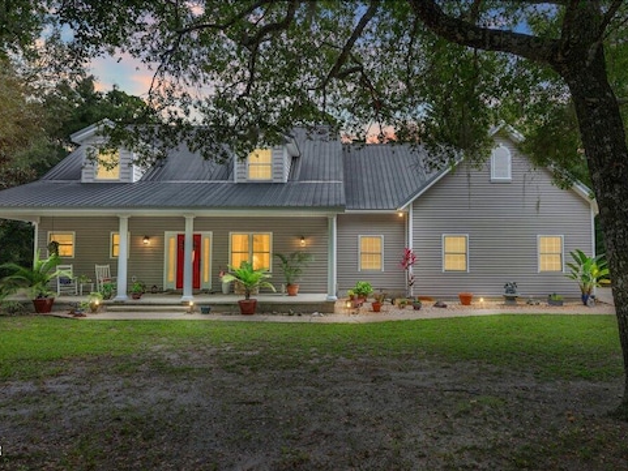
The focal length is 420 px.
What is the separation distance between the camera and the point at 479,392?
468 centimetres

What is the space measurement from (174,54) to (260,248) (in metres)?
8.58

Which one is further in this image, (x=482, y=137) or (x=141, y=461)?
(x=482, y=137)

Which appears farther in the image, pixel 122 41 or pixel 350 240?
pixel 350 240

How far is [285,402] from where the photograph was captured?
4.44 m

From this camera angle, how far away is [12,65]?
1426 centimetres

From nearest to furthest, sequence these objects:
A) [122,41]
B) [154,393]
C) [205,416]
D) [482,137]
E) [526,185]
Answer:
[205,416]
[154,393]
[122,41]
[482,137]
[526,185]

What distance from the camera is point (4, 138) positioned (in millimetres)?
16650

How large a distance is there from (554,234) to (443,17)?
11821mm

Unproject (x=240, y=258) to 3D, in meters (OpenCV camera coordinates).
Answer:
(-2.40, 0.78, 14.06)

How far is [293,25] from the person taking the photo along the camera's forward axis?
6.18 meters

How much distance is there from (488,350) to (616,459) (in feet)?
12.6

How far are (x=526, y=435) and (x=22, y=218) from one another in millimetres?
15363

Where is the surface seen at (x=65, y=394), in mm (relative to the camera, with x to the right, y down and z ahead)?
(-2739, 1764, 4782)

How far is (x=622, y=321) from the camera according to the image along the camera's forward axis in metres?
3.69

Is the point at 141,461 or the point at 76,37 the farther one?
the point at 76,37

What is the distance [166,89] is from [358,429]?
5361 millimetres

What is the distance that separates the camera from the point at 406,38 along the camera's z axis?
6.65m

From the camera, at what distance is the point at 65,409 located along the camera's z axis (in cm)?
434

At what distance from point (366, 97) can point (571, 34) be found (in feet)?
11.8

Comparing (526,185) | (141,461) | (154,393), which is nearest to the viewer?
(141,461)

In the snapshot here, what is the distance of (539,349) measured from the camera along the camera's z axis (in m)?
6.84

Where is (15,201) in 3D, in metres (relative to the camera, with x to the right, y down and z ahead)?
(-8.39, -0.95, 12.21)
